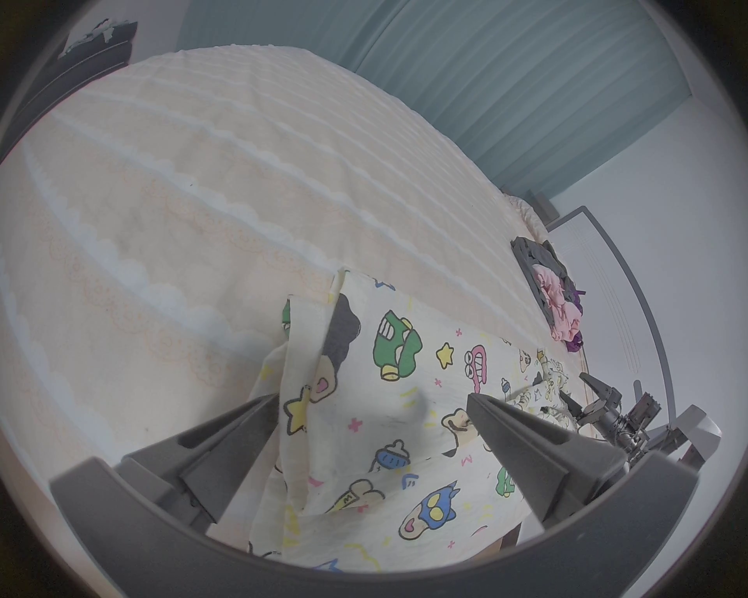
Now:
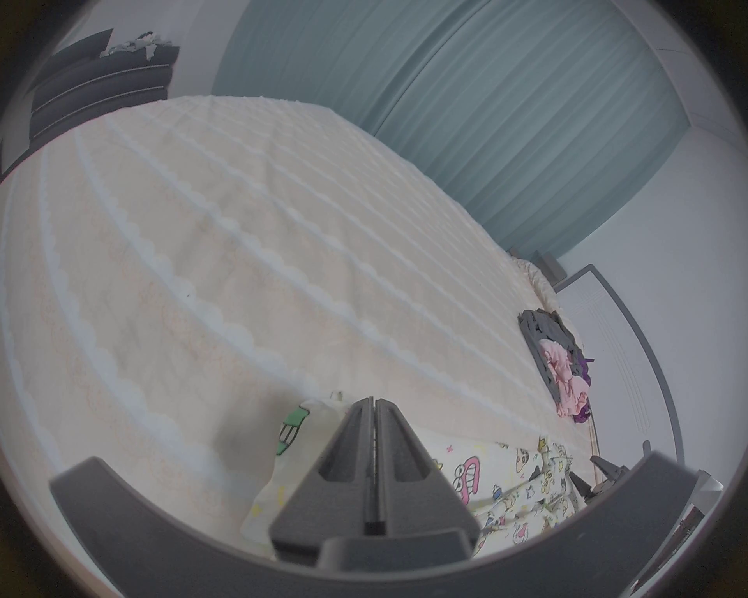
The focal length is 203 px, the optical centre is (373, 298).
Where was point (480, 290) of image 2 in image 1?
[472, 210]
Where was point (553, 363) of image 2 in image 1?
[546, 288]
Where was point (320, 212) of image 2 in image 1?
[309, 126]
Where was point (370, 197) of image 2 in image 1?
[357, 120]
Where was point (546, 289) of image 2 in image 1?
[538, 225]
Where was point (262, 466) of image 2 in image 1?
[271, 328]
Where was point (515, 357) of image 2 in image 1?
[509, 273]
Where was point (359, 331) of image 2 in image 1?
[358, 216]
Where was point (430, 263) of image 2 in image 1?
[421, 178]
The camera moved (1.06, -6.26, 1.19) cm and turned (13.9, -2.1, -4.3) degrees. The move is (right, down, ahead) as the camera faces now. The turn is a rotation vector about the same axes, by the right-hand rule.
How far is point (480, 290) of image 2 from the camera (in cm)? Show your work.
Match in image 1: (472, 210)
Lens distortion: too large to triangulate
Depth ≈ 44.0 cm
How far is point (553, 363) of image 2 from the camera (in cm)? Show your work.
Match in image 1: (546, 288)
Lens distortion: too large to triangulate
Depth ≈ 44.5 cm
